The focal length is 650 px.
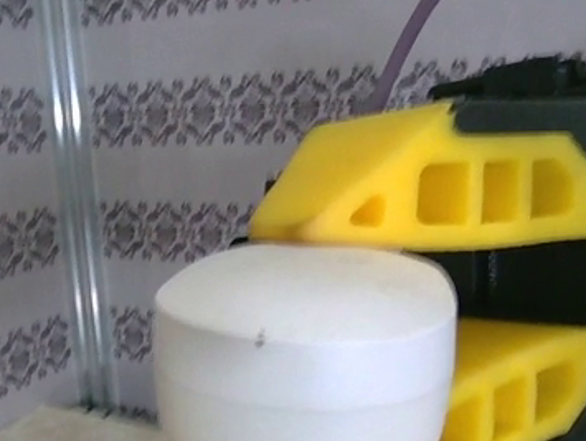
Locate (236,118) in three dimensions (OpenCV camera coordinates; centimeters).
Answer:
(-5.9, -10.6, 69.4)

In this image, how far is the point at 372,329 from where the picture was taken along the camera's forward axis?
7.6 cm

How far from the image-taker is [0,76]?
701mm

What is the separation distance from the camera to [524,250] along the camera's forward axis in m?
0.164

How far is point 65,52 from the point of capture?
75.6cm

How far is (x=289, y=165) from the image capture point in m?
0.125

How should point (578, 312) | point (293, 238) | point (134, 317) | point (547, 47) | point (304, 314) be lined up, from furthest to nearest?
point (134, 317) → point (547, 47) → point (578, 312) → point (293, 238) → point (304, 314)

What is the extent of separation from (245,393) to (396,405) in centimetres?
1.8

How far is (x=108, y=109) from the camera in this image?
2.496 feet

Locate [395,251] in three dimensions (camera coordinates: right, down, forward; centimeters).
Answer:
(1.8, 0.6, 11.3)

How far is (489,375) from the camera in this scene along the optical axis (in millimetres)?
114

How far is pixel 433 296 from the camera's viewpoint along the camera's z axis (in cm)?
8.7

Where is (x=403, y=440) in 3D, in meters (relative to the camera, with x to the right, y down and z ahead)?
(0.014, 0.027, 0.078)

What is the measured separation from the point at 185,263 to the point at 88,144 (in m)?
0.186

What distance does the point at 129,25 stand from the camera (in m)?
0.730

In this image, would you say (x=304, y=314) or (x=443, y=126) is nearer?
(x=304, y=314)

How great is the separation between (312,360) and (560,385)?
0.073 m

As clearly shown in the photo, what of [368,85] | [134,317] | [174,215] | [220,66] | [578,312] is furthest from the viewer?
[134,317]

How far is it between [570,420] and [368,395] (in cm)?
7.0

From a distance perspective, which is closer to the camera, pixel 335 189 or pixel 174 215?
pixel 335 189

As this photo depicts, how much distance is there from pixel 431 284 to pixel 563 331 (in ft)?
0.165

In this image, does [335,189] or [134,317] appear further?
[134,317]

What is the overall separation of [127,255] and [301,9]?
1.142ft
